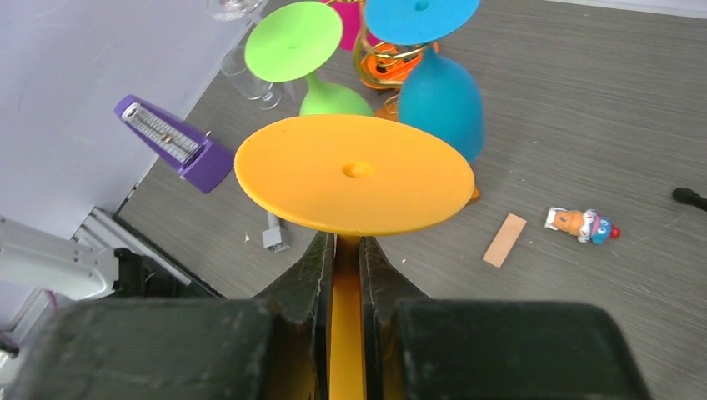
How much jaw opening does the purple metronome at [199, 158] require, in centimeters? Just the number. 7.1
Length of the purple metronome at [199, 158] (longest side), in centimeters? Just the number. 20.8
From the camera's point of view, which is nearer: the goblet at [295, 37] or the purple metronome at [199, 158]? goblet
Measure how far the purple metronome at [199, 158] and the goblet at [295, 37] are from each other. Answer in centimeters. Just the number. 44.7
